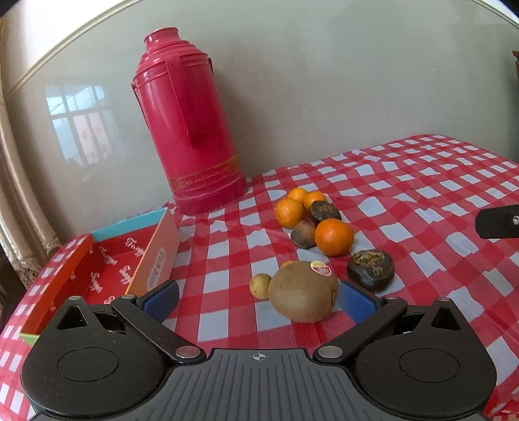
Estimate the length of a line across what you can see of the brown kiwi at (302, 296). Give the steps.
Physical size ≈ 5.0 cm
Edges: (302, 323), (304, 260)
Size in the image = √((304 - 302)² + (323 - 260)²) = 63 px
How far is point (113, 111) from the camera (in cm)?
45.2
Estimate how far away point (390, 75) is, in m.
0.460
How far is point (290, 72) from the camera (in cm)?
45.6
